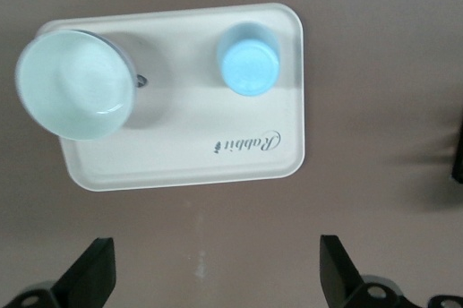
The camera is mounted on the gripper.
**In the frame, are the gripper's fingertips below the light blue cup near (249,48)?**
yes

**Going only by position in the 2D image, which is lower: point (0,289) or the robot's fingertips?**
point (0,289)

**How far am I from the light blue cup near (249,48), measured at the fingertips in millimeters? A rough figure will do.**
199 millimeters

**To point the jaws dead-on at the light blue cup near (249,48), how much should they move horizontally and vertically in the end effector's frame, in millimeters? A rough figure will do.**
right: 18 millimeters; up: 106 millimeters

